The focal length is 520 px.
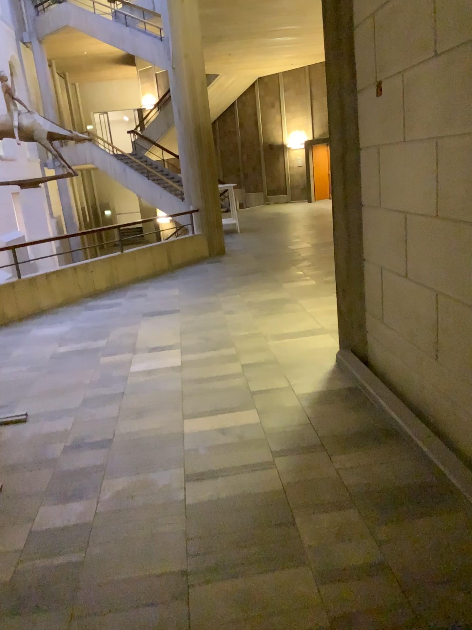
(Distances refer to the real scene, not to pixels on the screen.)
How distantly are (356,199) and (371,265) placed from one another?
0.52 meters

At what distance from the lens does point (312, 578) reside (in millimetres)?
2051

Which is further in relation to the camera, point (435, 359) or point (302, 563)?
point (435, 359)

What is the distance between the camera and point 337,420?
3.27 metres

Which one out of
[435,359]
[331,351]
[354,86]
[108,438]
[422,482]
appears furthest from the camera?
[331,351]

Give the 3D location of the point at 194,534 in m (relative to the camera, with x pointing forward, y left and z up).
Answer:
(2.38, 0.19, -1.03)

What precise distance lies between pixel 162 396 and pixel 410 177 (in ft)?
7.50

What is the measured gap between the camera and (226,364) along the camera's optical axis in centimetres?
441

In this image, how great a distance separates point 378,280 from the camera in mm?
3680

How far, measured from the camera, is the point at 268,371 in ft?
13.7

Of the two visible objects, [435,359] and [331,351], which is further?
[331,351]

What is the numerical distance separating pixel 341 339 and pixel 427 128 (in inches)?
82.0

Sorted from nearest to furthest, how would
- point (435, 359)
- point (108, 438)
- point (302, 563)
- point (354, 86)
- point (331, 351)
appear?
1. point (302, 563)
2. point (435, 359)
3. point (108, 438)
4. point (354, 86)
5. point (331, 351)

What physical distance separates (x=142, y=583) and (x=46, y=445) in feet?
4.82

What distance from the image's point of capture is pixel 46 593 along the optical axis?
6.95 ft

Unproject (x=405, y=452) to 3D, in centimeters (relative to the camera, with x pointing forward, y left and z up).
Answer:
(284, -93, -79)

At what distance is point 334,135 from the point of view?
3836 mm

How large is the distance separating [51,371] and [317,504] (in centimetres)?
300

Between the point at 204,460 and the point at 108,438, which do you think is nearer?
the point at 204,460

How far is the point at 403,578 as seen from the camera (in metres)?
2.01

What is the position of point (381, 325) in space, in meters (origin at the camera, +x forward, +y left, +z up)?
(3.74, -1.05, -0.12)

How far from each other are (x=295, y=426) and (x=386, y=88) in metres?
2.11

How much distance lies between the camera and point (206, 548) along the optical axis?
7.47 feet
